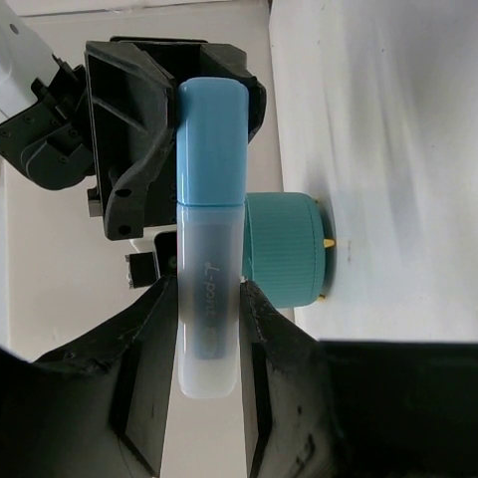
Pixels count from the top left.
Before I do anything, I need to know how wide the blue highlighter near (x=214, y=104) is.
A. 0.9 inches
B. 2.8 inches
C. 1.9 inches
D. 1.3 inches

A

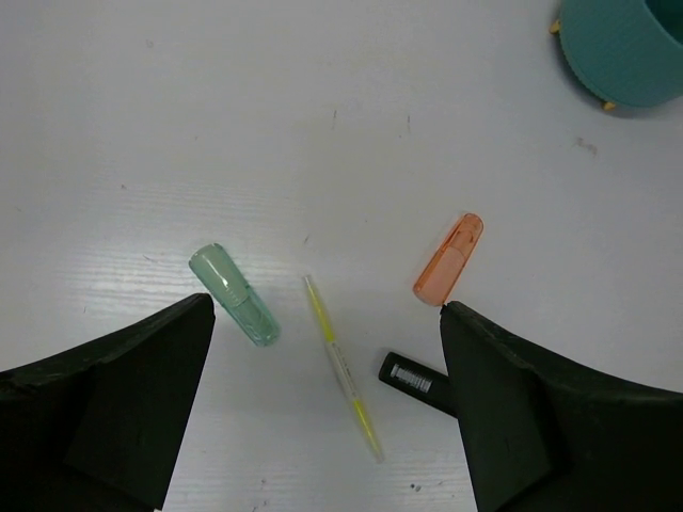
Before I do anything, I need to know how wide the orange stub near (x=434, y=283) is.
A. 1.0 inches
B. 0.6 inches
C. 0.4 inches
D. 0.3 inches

A

